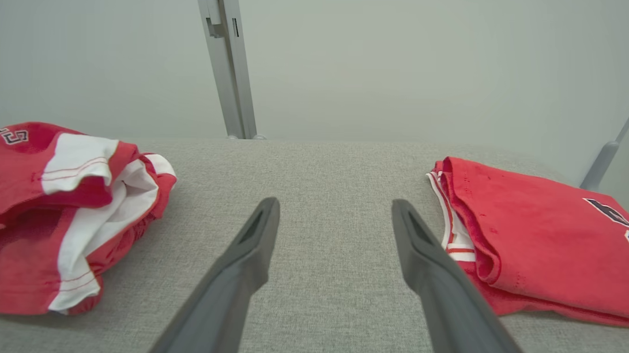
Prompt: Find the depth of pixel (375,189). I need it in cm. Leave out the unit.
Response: 30.1

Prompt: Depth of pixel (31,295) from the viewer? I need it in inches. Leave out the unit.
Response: 6.6

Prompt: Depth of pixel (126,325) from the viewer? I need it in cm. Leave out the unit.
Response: 18.1

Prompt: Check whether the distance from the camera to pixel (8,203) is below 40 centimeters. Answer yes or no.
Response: yes

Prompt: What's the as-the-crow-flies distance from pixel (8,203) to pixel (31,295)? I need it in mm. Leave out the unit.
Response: 58

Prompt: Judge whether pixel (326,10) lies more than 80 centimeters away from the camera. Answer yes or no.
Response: no

